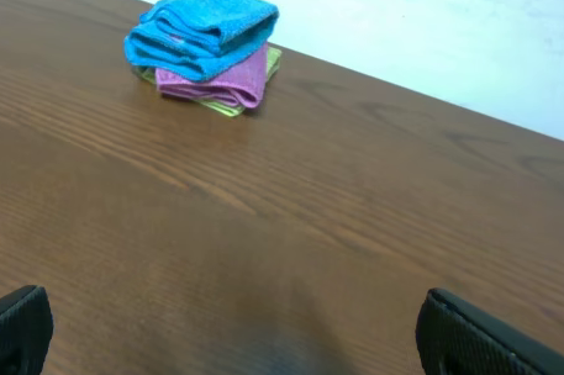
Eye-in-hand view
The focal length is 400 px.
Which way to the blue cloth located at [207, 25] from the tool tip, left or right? Confirmed: left.
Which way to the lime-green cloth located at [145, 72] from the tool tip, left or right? Confirmed: left.
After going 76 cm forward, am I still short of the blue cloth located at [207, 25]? No
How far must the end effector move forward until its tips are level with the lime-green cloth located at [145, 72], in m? Around 0.36 m forward.
